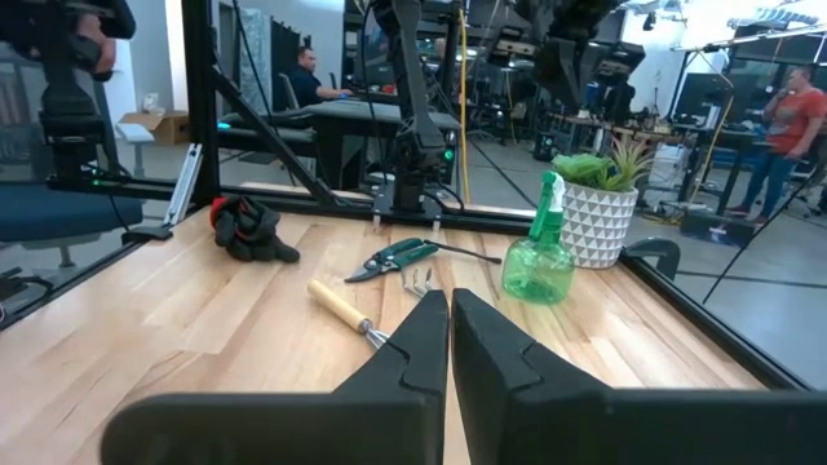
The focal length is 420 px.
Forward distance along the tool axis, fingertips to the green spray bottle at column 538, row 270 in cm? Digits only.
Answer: 36.4
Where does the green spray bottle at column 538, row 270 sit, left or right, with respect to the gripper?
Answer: right
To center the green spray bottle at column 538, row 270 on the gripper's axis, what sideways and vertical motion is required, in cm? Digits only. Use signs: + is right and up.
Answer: (14.4, -16.2)
